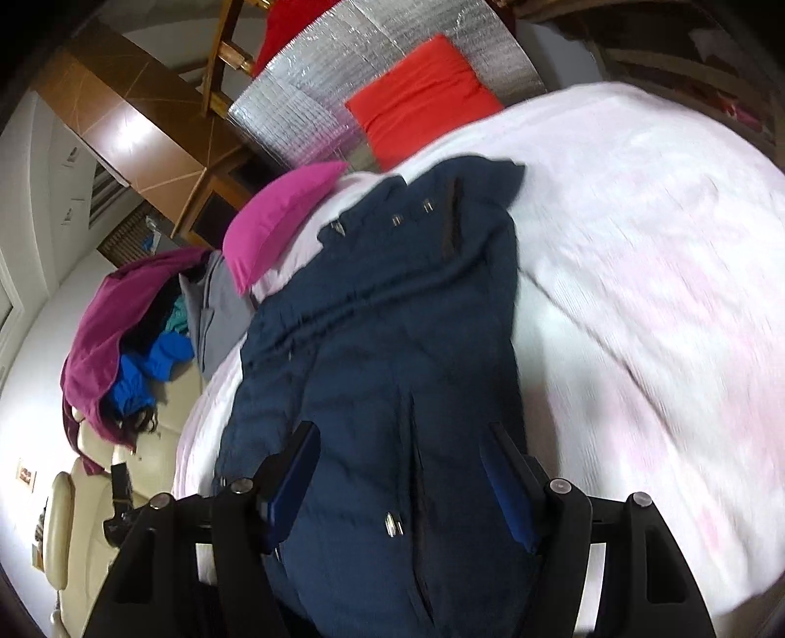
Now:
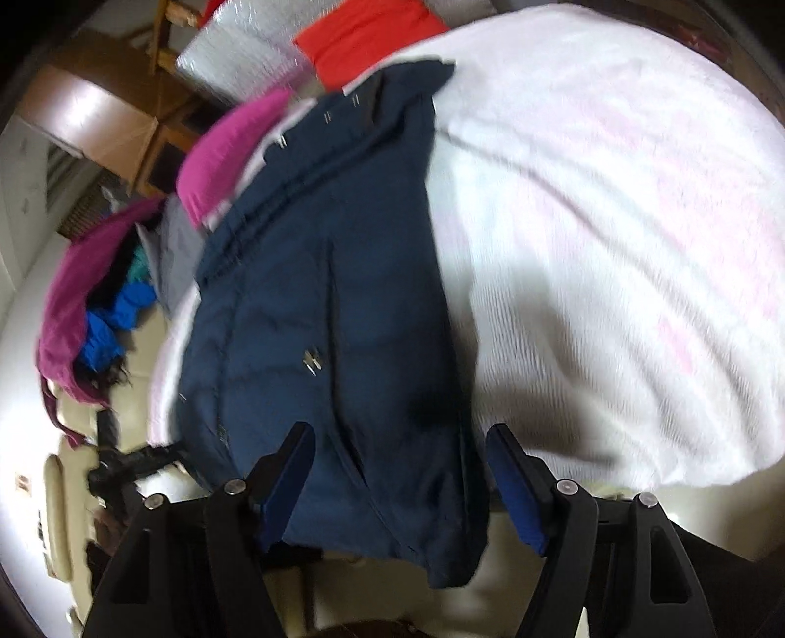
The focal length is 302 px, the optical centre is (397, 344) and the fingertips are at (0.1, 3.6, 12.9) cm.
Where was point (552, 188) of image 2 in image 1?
[641, 384]
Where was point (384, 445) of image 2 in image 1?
[458, 603]
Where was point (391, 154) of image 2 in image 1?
[477, 298]
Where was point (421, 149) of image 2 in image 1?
[509, 299]
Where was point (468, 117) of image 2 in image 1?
[552, 253]
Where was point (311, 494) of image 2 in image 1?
[365, 621]
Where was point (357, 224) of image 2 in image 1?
[442, 385]
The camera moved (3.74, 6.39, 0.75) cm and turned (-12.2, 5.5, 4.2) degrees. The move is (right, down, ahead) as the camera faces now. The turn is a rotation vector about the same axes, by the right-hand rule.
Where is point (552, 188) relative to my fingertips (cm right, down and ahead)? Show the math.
Match in image 1: (641, 384)
Lens distortion: too large to triangulate
Depth by eye ≈ 12.3 cm
Right of the camera ≈ 7.8 cm
Down from the camera ≈ -7.9 cm
From the fingertips = (right, down, depth) - fingertips = (7.8, -7.9, 12.3) - (0.1, 3.6, 12.9) = (7.7, -11.5, -0.6) cm
Is that point where the fingertips would close? no
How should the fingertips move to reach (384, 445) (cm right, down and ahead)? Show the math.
Match in image 1: (458, 603)
Lens distortion: too large to triangulate
Depth by eye ≈ 13.7 cm
Right of the camera ≈ -0.6 cm
Down from the camera ≈ 4.8 cm
From the fingertips = (right, down, depth) - fingertips = (-0.6, 4.8, 13.7) - (0.1, 3.6, 12.9) = (-0.7, 1.2, 0.8) cm
Is that point where the fingertips would close? maybe
